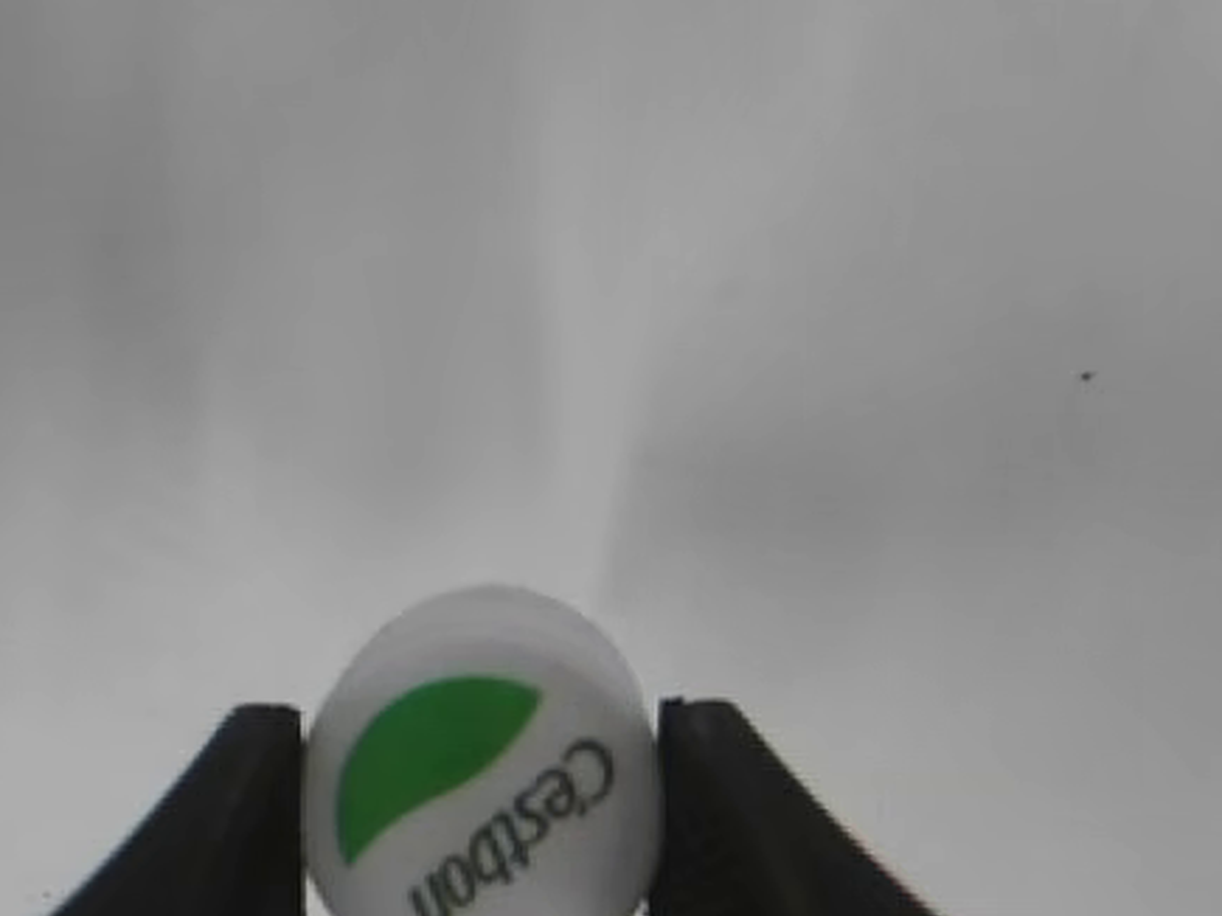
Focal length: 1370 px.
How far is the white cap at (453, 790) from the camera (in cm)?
10.7
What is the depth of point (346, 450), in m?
0.155
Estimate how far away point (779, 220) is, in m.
0.147
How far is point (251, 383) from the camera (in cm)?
15.5
